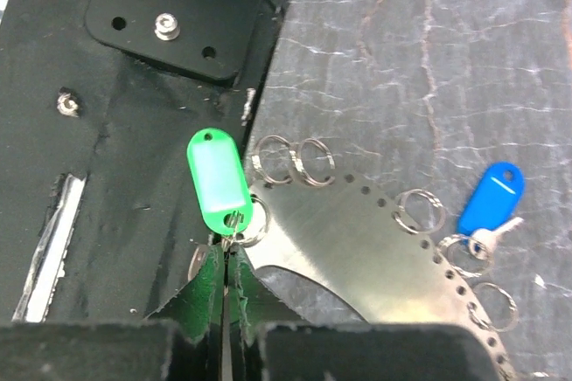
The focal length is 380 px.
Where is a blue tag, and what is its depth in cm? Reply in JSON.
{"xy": [499, 190], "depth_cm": 18.6}
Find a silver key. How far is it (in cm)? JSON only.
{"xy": [487, 236], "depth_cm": 18.5}
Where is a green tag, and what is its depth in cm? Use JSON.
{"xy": [224, 198], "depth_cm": 14.2}
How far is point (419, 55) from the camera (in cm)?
18.7
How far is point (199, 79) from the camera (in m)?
0.170
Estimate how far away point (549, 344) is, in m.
0.187
